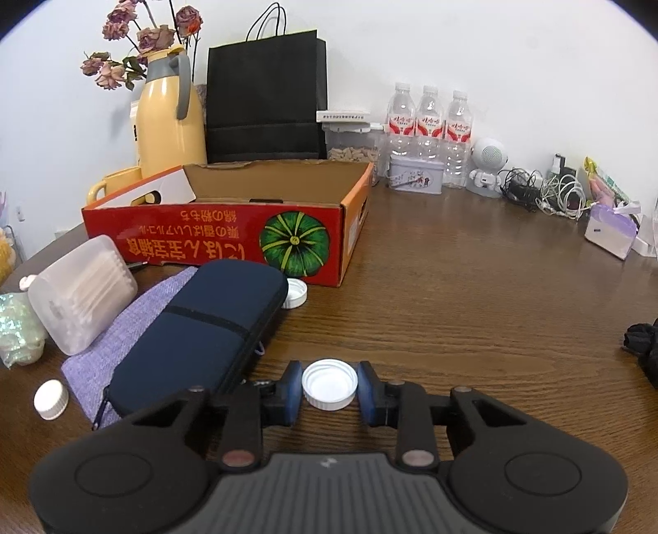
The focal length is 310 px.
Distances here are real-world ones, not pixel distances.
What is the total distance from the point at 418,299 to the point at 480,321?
0.055 meters

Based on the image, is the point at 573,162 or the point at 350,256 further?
the point at 573,162

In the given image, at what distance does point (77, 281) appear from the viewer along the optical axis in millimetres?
155

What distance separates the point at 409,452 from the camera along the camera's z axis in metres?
0.059

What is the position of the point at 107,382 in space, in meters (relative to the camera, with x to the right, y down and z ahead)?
(-0.136, 0.053, 0.145)

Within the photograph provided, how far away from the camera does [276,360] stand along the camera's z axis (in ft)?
0.616

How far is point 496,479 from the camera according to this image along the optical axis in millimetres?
45

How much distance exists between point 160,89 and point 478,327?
61.0cm

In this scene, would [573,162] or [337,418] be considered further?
[573,162]

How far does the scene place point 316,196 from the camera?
1.451ft

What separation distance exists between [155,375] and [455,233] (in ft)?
1.225

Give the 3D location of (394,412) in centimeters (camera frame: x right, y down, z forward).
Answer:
(2.1, 3.7, 9.2)

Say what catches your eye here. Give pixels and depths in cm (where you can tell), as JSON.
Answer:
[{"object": "clear swab box", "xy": [82, 292]}, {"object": "glittery bag", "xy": [17, 329]}, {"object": "purple cloth", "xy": [152, 300], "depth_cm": 20.5}, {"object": "white bottle cap", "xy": [329, 384], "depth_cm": 14.7}, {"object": "open red cardboard box", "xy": [214, 238], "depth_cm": 25.4}, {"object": "navy zip case", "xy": [198, 333], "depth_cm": 16.0}]

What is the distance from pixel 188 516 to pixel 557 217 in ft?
2.392

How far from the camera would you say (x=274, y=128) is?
1.786 ft

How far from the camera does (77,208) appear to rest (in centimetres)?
85.1

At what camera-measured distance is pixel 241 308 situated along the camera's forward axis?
0.179m

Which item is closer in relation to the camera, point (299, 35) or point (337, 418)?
point (337, 418)
